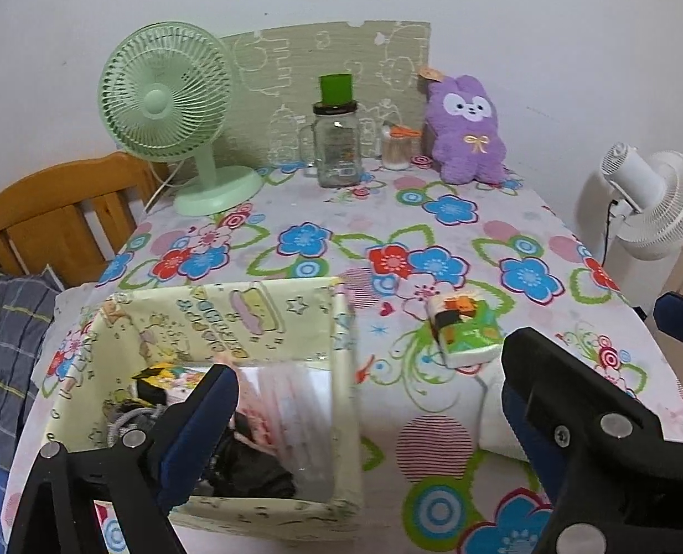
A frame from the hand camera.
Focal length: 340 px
Q: Depth of the yellow fabric box near column 232, row 324 from the viewer? Reply in plain English.
A: From the viewpoint of this photo, the yellow fabric box near column 232, row 324 is 248 mm away.
Q: How far back from the lens is pixel column 184, row 106? Reply in plain English.
A: Relative to the camera, pixel column 184, row 106 sits at a depth of 389 mm.
Q: Am I right that pixel column 102, row 315 is closer to the camera than pixel column 393, row 106, or not?
A: Yes
Q: Which one is more distant from the lens: pixel column 297, row 461 or pixel column 562, row 224? Reply in plain English.
A: Of pixel column 297, row 461 and pixel column 562, row 224, the one with the larger depth is pixel column 562, row 224.
Q: Estimate the true distance between the yellow fabric box near column 232, row 324 and pixel column 127, row 418. Reply in plain English.
A: The direct distance between the yellow fabric box near column 232, row 324 and pixel column 127, row 418 works out to 108 mm.
Q: Find the distance between pixel column 480, row 480 and the camera. Reply in plain English.
A: The depth at pixel column 480, row 480 is 198 mm.
